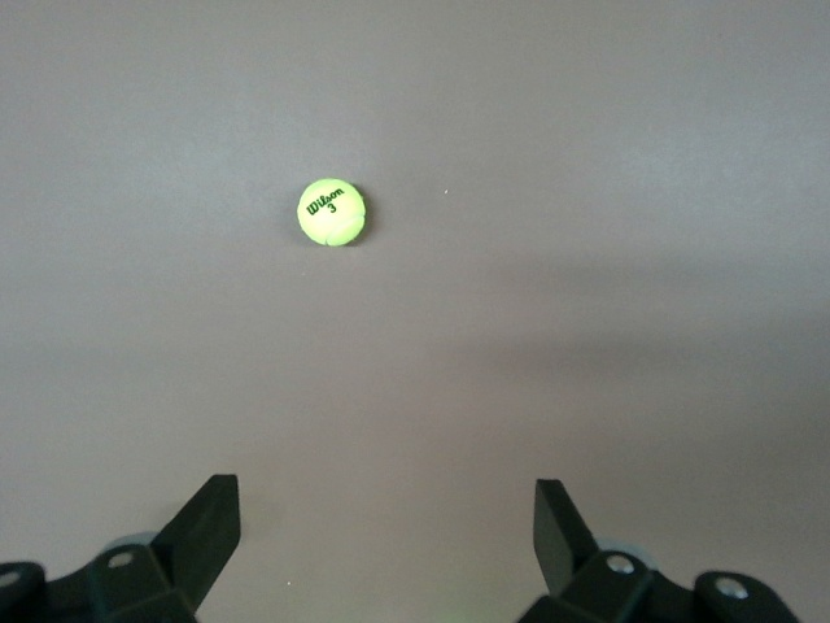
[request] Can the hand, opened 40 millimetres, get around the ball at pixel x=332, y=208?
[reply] No
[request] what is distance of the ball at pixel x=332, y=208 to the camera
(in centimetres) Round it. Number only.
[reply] 50
